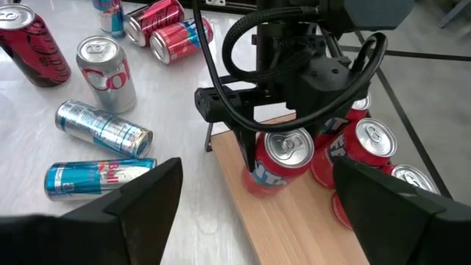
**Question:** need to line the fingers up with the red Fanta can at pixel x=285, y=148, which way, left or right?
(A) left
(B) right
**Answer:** (B)

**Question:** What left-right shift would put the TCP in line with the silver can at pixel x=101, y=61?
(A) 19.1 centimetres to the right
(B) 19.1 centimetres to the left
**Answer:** (B)

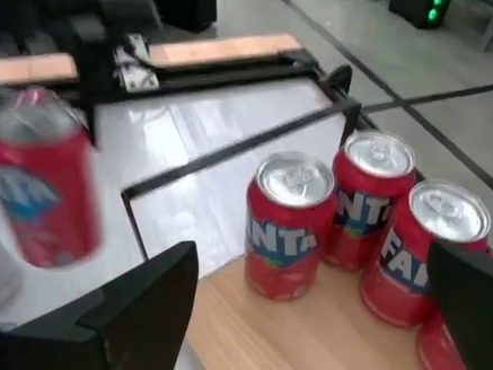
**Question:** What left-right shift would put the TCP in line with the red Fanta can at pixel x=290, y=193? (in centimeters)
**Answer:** 0.1 centimetres to the left

